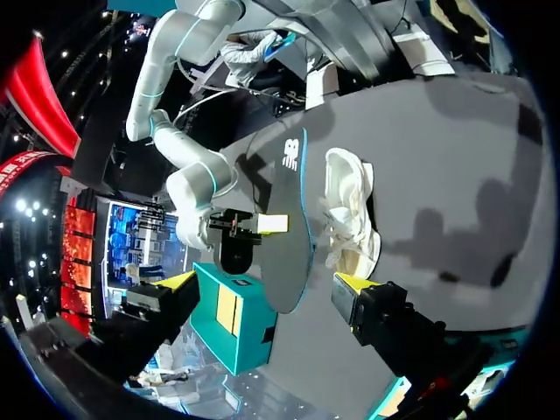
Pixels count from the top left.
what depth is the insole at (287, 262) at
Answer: 0.219 m
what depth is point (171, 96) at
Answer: 2.065 m
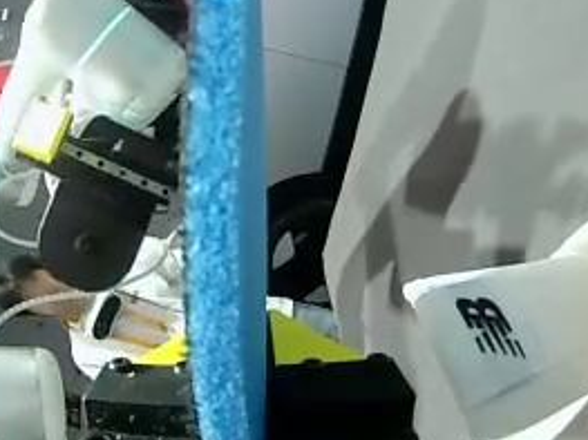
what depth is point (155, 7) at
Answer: 2.428 m
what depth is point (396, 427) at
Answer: 0.078 m
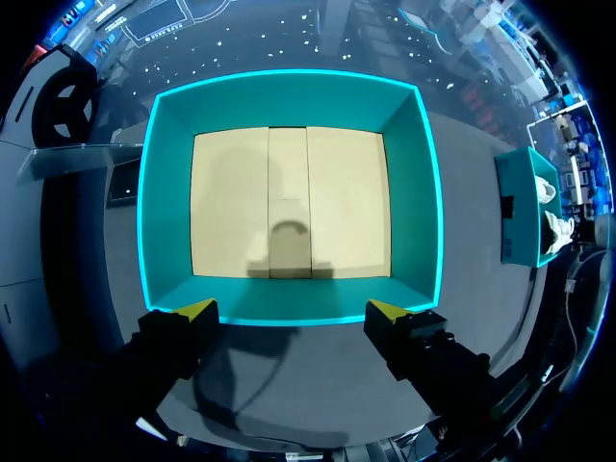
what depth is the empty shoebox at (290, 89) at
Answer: 0.228 m
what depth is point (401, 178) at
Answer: 0.286 m
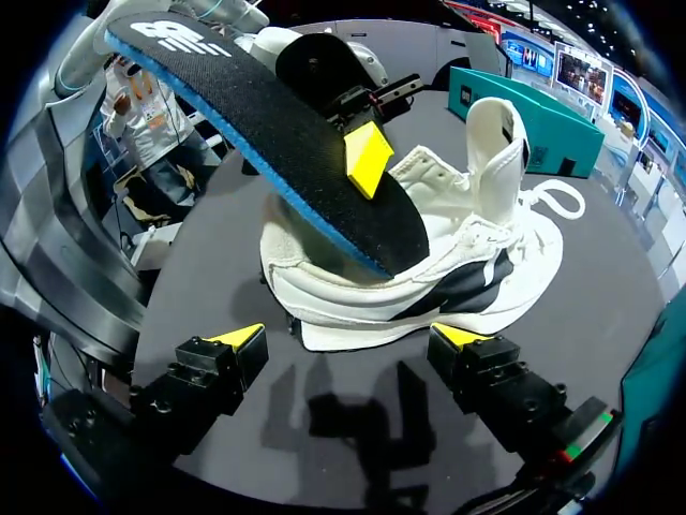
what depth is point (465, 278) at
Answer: 0.123 m
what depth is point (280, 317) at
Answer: 0.203 m
